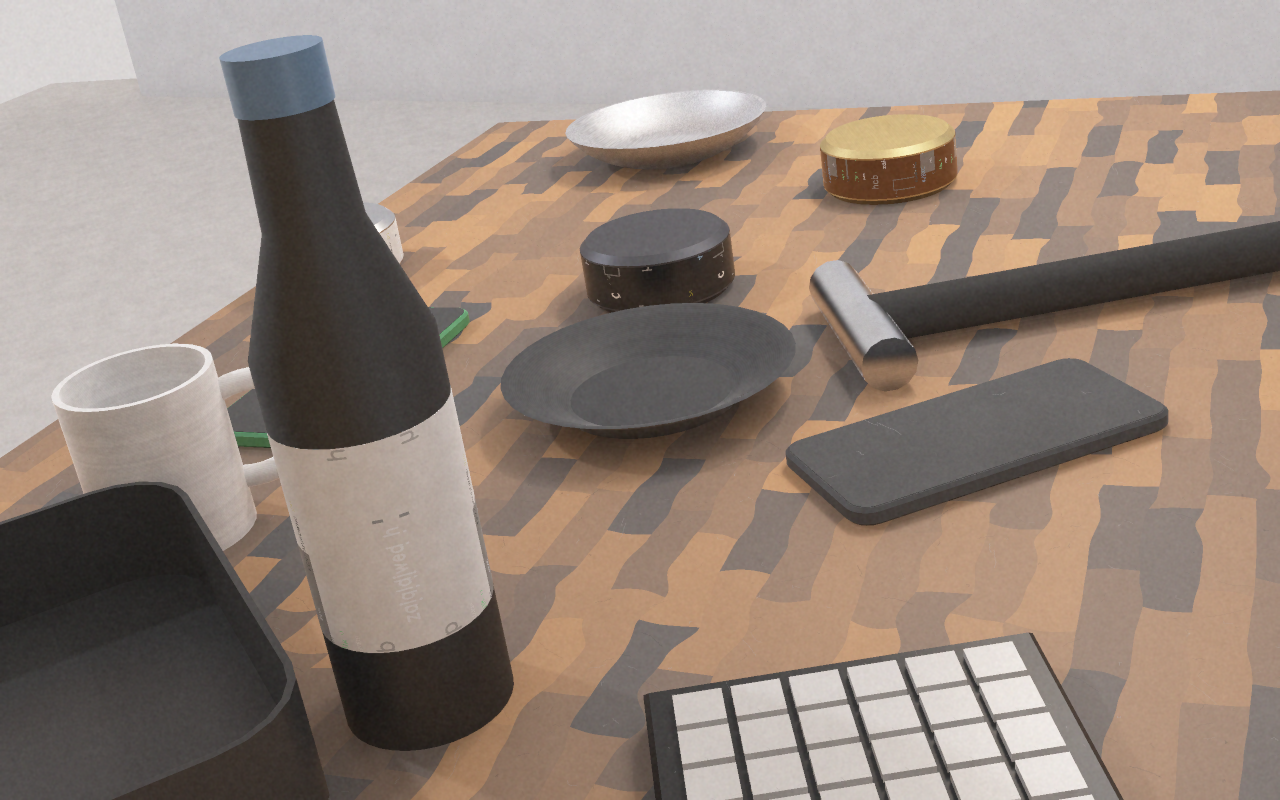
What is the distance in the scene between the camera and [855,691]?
1.568 feet

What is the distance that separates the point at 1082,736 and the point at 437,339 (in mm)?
229

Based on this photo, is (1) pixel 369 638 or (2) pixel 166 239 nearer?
(1) pixel 369 638

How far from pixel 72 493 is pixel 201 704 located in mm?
227

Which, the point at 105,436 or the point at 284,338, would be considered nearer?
the point at 284,338

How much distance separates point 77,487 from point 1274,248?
0.597m

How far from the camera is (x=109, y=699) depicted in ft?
1.838

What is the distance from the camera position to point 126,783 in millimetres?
512

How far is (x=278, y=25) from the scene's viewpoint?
214.99 inches

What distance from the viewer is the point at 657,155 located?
1043 millimetres

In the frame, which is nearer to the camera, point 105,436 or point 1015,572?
point 1015,572

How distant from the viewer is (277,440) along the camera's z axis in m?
0.473

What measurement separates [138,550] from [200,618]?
0.053 meters

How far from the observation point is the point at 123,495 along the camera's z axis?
62.4 cm

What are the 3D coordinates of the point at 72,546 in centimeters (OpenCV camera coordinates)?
(-23.3, 6.0, 62.4)

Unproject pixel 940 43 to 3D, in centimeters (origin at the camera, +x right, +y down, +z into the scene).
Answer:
(82.0, -97.3, 414.7)

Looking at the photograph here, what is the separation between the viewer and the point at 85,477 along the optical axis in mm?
640
